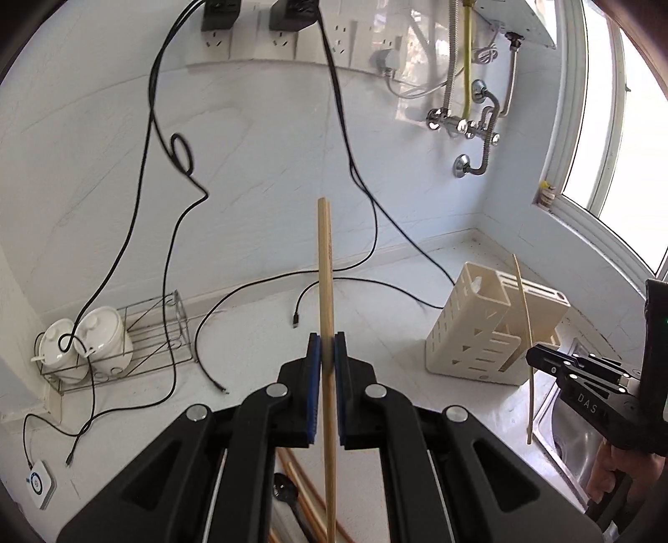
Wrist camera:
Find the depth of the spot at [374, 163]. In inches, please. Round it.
Its depth is about 17 inches.
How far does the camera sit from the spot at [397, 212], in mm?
Approximately 533 millimeters.
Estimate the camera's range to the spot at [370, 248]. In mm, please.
Depth: 560 millimeters.
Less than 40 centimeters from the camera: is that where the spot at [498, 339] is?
Yes
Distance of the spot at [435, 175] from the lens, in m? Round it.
Approximately 0.51 meters.
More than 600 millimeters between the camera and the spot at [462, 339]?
No
